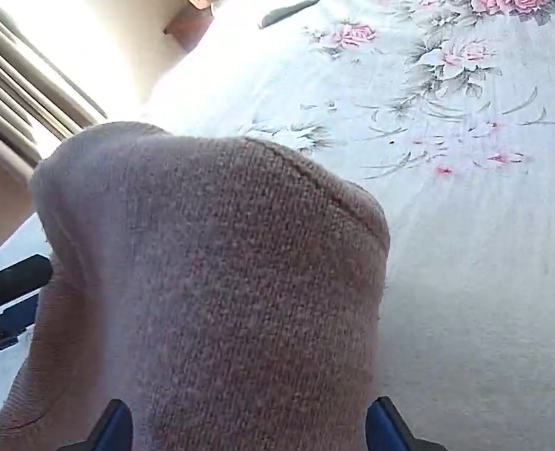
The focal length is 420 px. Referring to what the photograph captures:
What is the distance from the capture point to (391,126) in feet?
1.608

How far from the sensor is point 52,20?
44.06 inches

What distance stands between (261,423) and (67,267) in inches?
5.48

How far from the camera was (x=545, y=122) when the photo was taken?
387mm

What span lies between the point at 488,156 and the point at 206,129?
415 mm

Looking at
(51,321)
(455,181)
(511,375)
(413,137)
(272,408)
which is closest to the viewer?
(272,408)

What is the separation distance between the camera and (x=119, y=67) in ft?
4.640

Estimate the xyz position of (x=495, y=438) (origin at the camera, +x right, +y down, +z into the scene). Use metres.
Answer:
(0.087, 0.078, 0.129)

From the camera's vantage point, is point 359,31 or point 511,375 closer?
point 511,375

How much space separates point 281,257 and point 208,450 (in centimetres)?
6.3

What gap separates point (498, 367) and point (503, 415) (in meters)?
0.022

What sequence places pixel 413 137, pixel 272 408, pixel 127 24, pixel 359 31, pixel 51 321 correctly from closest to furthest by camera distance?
1. pixel 272 408
2. pixel 51 321
3. pixel 413 137
4. pixel 359 31
5. pixel 127 24

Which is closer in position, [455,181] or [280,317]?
[280,317]

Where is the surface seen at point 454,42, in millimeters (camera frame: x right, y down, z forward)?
(287, -308, 586)

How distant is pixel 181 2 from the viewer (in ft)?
5.396

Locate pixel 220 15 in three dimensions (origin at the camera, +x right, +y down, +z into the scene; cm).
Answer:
(-13.8, -56.6, 99.7)

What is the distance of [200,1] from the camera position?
1.452m

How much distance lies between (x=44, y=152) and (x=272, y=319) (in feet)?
3.683

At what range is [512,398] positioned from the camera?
0.452 ft

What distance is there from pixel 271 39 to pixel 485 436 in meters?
0.787

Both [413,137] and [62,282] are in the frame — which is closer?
[62,282]

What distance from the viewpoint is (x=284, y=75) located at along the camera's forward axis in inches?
26.38

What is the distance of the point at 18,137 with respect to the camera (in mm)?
939
